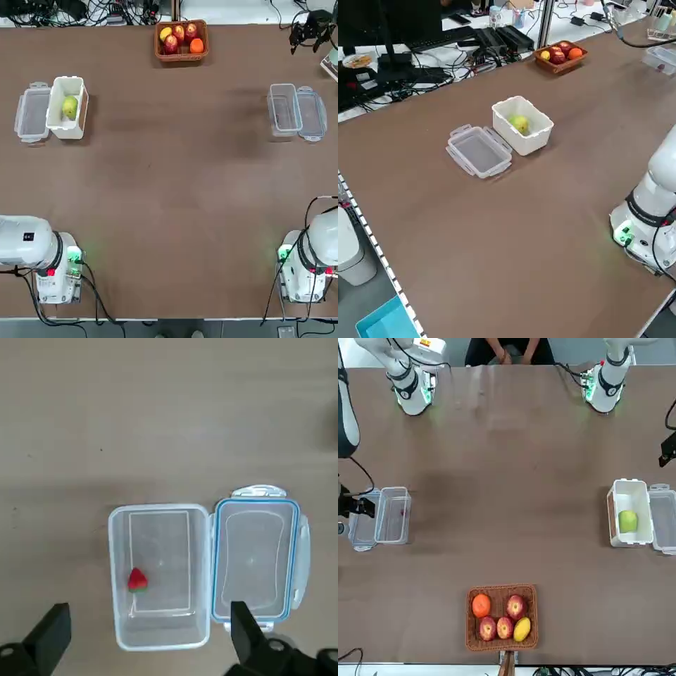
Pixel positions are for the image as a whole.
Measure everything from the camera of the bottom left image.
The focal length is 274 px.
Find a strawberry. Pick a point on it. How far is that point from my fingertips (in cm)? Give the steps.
Where the fingertips would meet: at (152, 603), depth ≈ 15.6 cm
Strawberry: at (138, 580), depth ≈ 41.2 cm
Forward = object depth - fingertip depth = 41.2 - 15.6 = 25.6 cm
Right of the fingertips ≈ -3.6 cm
Down from the fingertips ≈ 5.5 cm
Distance = √(forward² + right² + down²) = √(25.6² + (-3.6)² + 5.5²) = 26.4 cm
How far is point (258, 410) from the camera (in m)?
0.388
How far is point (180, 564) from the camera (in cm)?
42.2
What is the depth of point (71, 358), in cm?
36.7
